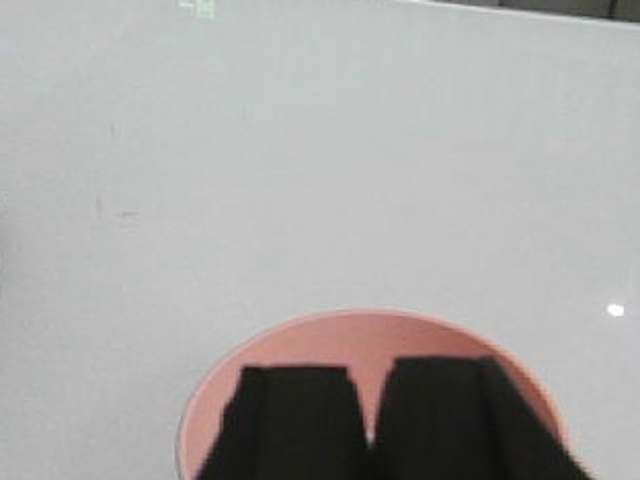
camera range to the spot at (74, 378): 465 millimetres
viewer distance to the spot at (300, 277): 531 millimetres
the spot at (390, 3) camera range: 865 millimetres
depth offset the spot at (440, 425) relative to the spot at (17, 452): -333 millimetres
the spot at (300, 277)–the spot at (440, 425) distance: 435 millimetres
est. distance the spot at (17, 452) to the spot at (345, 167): 277 millimetres
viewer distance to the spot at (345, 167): 628 millimetres
